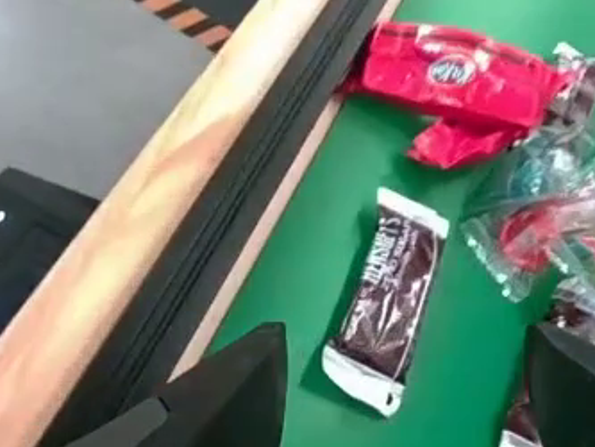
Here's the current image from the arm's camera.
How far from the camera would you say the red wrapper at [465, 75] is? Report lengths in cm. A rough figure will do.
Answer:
22
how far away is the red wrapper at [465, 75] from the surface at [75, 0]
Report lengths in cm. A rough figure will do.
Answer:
121
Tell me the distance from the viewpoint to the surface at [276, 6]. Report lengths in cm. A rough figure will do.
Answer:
23
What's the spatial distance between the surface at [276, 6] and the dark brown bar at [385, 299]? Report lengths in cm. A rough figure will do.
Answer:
12
